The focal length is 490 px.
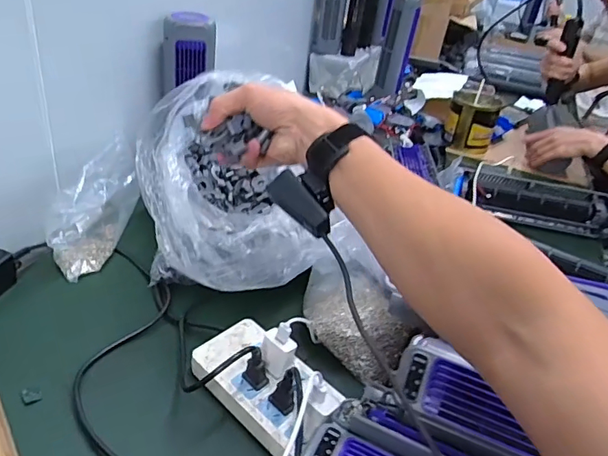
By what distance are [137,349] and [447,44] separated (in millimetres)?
2112

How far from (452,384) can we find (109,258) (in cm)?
51.8

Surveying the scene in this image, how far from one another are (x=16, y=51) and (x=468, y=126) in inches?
40.71

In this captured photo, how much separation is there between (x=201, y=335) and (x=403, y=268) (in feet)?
1.088

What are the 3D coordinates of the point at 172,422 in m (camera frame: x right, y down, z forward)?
(-0.144, 0.210, 0.523)

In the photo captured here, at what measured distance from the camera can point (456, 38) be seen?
2.474 m

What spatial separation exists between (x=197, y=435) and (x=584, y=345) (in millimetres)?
386

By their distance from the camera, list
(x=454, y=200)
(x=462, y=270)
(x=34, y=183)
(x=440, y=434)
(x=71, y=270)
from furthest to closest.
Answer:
(x=34, y=183) → (x=71, y=270) → (x=440, y=434) → (x=454, y=200) → (x=462, y=270)

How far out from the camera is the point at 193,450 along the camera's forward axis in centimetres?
50.1

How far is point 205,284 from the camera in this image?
0.559 m

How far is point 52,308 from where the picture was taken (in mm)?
629

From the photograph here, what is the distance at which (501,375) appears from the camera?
12.70 inches

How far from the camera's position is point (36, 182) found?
81.2 centimetres

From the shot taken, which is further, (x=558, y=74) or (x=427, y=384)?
(x=558, y=74)

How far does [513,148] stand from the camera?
55.09 inches

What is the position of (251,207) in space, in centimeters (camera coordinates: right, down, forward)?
(-8.3, -3.2, 74.3)

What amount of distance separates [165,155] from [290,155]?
0.677 ft

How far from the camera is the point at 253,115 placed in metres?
0.482

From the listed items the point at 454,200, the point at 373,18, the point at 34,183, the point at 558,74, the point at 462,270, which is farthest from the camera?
the point at 373,18

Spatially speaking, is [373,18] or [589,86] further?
[373,18]

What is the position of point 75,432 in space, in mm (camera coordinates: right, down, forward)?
(-239, 213, 496)

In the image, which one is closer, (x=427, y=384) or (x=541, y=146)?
(x=427, y=384)

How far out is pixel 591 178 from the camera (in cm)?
123.0
